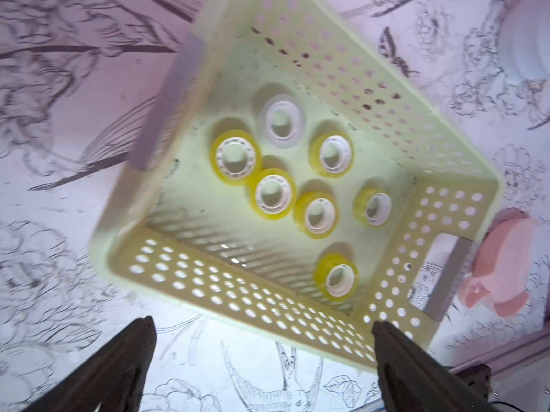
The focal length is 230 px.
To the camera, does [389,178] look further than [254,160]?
Yes

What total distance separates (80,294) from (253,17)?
0.269 meters

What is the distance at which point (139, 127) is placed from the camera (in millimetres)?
196

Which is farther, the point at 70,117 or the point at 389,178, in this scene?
the point at 389,178

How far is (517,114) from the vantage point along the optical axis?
13.20 inches

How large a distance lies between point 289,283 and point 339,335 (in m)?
0.069

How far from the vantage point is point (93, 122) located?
0.610ft

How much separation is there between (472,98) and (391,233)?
0.641ft

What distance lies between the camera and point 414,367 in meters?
0.077

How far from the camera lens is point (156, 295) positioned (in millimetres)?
144

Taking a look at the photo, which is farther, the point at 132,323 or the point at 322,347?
the point at 322,347

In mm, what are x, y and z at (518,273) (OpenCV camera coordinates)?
(391, 101, 389)

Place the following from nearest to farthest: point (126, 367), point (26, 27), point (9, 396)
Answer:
point (126, 367) < point (26, 27) < point (9, 396)

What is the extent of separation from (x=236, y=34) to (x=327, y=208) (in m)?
0.181

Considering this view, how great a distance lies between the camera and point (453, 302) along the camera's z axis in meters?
0.361

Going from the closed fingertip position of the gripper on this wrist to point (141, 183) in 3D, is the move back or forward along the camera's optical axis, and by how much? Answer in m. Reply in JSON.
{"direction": "forward", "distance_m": 0.042}

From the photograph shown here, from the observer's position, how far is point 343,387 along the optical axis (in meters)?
0.320

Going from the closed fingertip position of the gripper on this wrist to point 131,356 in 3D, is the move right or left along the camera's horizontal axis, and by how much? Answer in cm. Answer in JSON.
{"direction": "left", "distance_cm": 4.3}

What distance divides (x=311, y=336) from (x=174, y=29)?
277 mm

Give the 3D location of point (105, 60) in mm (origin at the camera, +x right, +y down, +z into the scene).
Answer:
(-139, -111, 182)

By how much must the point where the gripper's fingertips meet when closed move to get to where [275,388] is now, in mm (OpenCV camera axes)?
(4, 159, 189)

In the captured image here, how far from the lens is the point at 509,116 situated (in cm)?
33.2

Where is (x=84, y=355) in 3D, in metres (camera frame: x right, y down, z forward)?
(-0.180, 0.132, 0.212)

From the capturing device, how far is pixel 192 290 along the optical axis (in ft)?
0.537

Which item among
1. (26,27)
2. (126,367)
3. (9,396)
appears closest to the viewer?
(126,367)

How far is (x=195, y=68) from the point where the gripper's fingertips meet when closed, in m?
0.138

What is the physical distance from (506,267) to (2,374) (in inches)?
24.77
